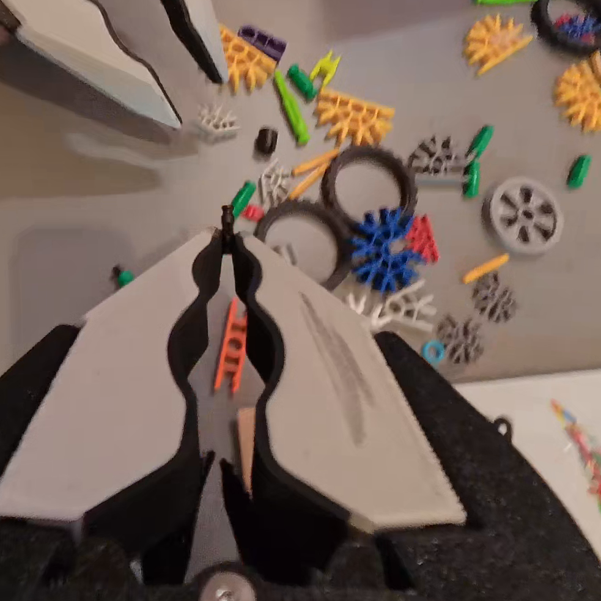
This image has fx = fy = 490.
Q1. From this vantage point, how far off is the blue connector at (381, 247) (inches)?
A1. 8.7 in

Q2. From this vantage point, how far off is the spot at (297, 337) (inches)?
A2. 3.8 in

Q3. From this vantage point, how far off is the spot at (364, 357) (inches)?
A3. 3.6 in

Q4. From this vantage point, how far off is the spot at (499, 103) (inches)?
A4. 10.6 in

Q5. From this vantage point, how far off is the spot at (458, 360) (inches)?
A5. 9.1 in

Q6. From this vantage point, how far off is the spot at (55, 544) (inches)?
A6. 2.3 in

